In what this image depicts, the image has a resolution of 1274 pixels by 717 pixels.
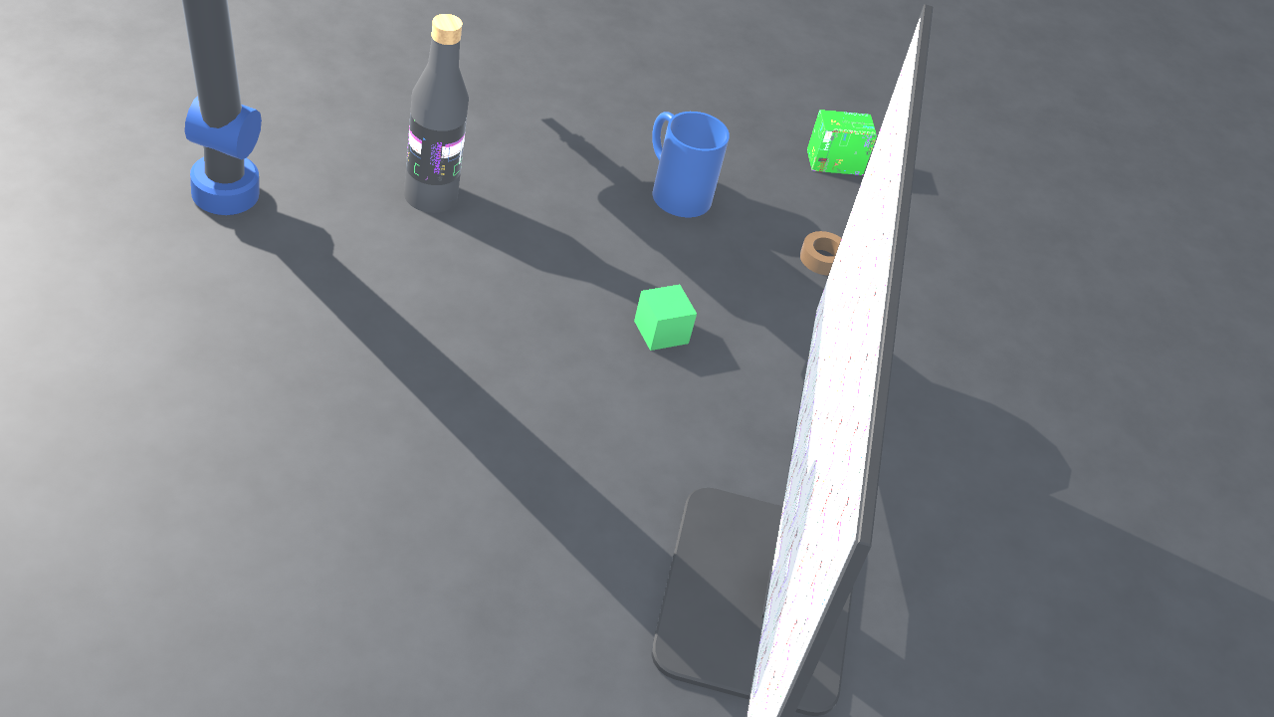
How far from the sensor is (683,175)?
1741 mm

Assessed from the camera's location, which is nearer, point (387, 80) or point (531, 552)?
point (531, 552)

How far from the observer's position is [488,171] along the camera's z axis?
5.842 ft

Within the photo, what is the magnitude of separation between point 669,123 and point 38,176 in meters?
0.685

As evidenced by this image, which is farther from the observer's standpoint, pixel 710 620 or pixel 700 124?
pixel 700 124

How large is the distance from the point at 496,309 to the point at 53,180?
19.48 inches

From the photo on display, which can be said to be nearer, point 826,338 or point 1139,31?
point 826,338

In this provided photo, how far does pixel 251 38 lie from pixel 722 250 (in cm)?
63.8

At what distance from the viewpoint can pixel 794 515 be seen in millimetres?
1254

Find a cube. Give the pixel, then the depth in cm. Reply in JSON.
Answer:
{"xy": [665, 317], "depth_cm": 159.7}

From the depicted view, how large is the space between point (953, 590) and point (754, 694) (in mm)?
345

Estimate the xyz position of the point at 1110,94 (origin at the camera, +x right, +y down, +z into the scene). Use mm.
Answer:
(649, -362, 2117)

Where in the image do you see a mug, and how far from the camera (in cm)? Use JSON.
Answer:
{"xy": [688, 161], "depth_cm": 172.6}

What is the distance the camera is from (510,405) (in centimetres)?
153.7

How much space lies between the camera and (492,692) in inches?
51.54

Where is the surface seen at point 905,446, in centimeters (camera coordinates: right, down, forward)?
(27.6, 9.1, 159.0)

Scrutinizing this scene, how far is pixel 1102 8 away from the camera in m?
2.274

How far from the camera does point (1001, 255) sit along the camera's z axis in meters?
1.834

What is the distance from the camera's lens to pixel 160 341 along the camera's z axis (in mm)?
1518
